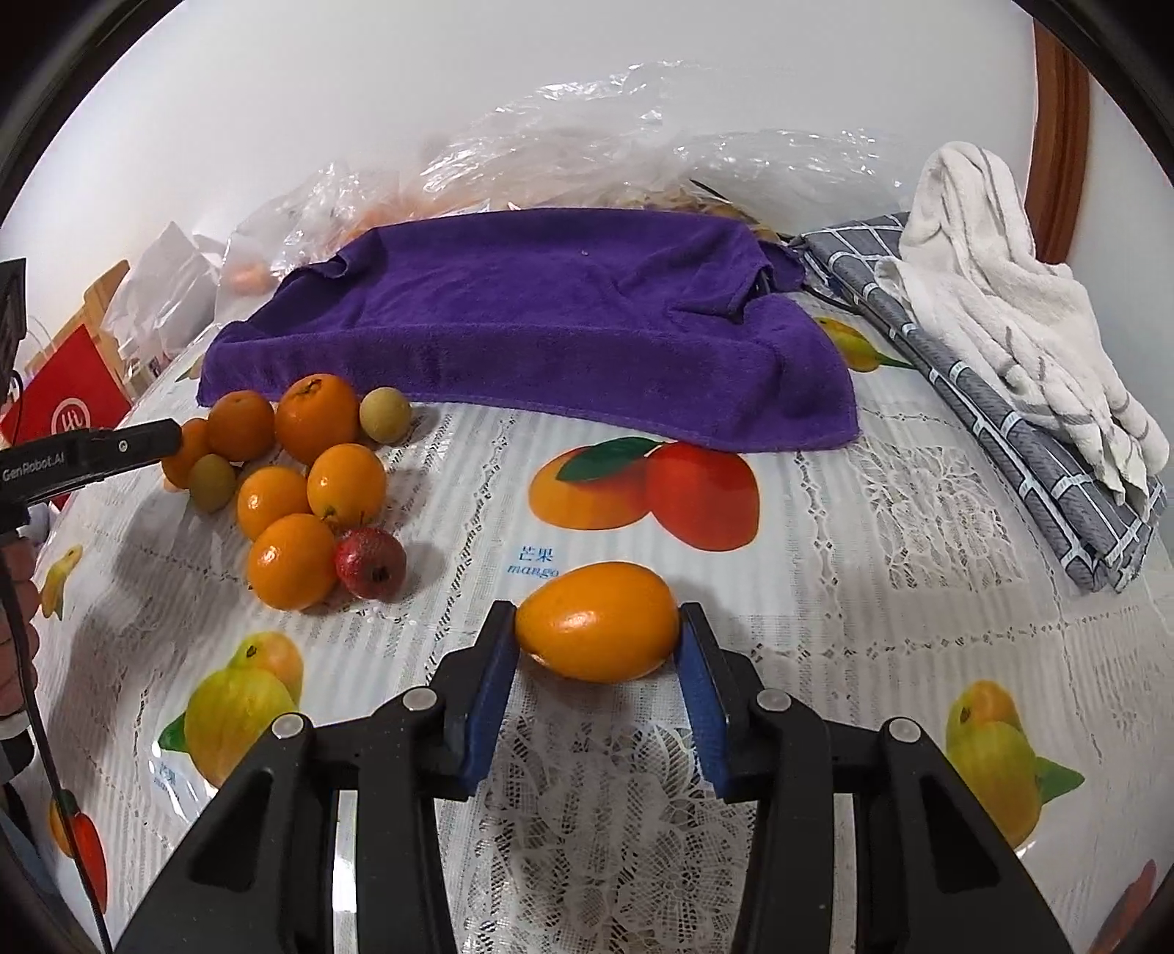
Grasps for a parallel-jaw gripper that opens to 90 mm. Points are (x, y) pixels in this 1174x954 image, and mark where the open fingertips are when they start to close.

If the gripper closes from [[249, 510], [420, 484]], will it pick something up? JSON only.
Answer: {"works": true}

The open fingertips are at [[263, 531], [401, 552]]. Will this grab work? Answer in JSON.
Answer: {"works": false, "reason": "too_narrow"}

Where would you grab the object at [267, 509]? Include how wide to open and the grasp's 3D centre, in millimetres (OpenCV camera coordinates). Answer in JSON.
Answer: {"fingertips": [[236, 553], [418, 507]], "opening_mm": 87, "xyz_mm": [-106, 13, 147]}

